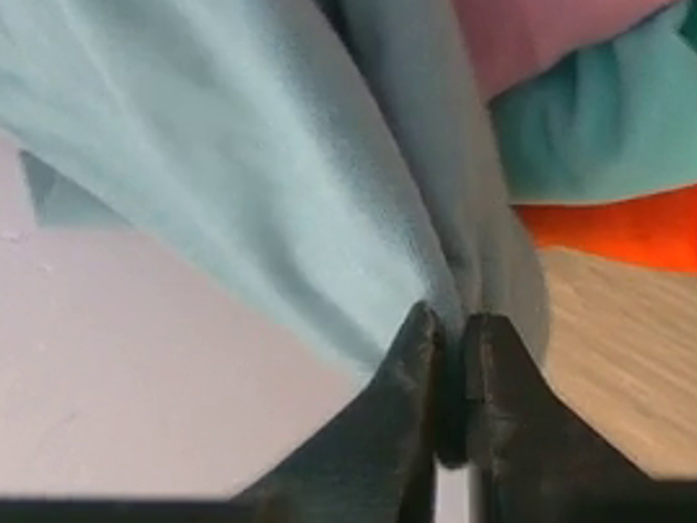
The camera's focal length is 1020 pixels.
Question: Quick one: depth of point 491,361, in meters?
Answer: 0.121m.

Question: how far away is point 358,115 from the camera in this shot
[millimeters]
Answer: 154mm.

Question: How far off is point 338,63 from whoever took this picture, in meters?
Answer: 0.156m.

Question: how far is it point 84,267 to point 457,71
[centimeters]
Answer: 25.4cm.

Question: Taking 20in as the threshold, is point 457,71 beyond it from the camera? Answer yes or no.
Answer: No.

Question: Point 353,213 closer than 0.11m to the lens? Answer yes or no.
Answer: No.

